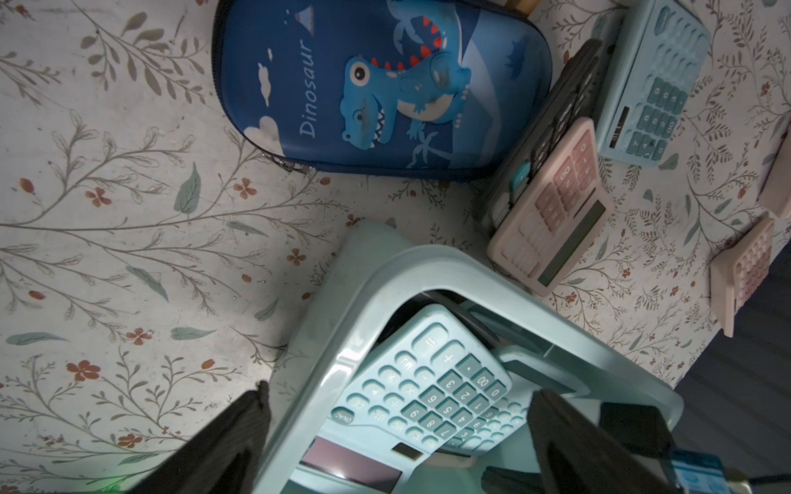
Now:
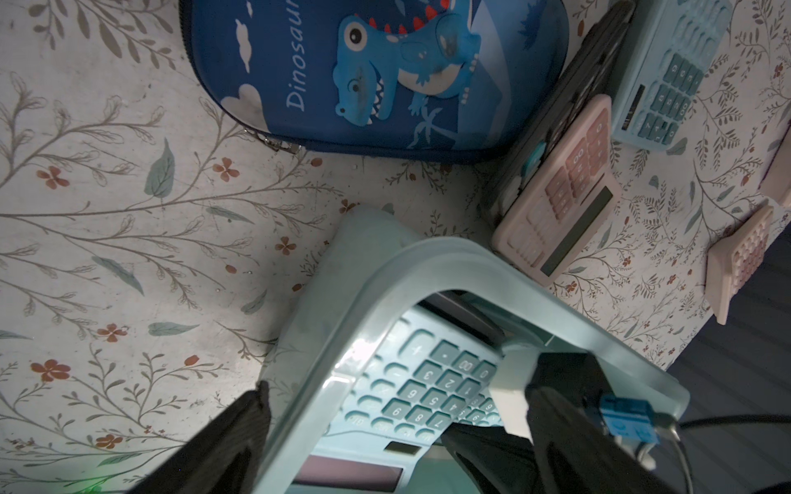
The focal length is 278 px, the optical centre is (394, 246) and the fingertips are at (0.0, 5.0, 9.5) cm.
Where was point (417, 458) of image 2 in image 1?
[417, 464]
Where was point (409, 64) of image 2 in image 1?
[407, 95]
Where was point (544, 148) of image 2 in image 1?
[530, 166]
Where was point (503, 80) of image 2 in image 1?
[492, 107]
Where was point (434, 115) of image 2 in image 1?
[431, 138]
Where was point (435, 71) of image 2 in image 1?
[430, 101]
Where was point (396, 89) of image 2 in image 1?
[396, 117]
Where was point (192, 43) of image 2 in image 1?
[221, 82]
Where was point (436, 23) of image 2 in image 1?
[430, 60]
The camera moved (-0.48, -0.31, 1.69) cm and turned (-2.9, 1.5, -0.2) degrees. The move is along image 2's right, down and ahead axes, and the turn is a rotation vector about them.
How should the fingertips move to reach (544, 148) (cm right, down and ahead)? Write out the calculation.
Same point in image 1: (530, 166)
Lens distortion: small
Without the rotation = (530, 166) rotated by (2.9, -1.5, 0.2) degrees = (523, 152)
Parallax in x = 523 - 544 = -21 px
Pixels from centre = 523 - 394 = 129 px
Depth = (focal length × move right - pixels from centre × move ahead) / parallax = (278 × (-0.48) - 129 × 1.69) / (-21) = (-133.44 - 218.01) / (-21) = -351.45 / (-21) = 16.7 cm
Right of the camera ≈ 9.0 cm
Down from the camera ≈ -5.6 cm
Offset = (right, down, depth) - fingertips = (9.0, -5.6, 16.7) - (0.0, 5.0, 9.5) = (9.0, -10.6, 7.2) cm
Between the fingers? no
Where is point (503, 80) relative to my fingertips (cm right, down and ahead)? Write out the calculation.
Same point in image 1: (492, 107)
Lens distortion: small
Without the rotation = (492, 107) rotated by (2.9, -1.5, 0.2) degrees = (487, 91)
Parallax in x = 487 - 503 = -16 px
Pixels from centre = 487 - 394 = 93 px
Depth = (focal length × move right - pixels from centre × move ahead) / parallax = (278 × (-0.48) - 93 × 1.69) / (-16) = (-133.44 - 157.17) / (-16) = -290.61 / (-16) = 18.2 cm
Right of the camera ≈ 7.1 cm
Down from the camera ≈ -10.2 cm
Offset = (right, down, depth) - fingertips = (7.1, -10.2, 18.2) - (0.0, 5.0, 9.5) = (7.1, -15.2, 8.7) cm
Between the fingers? no
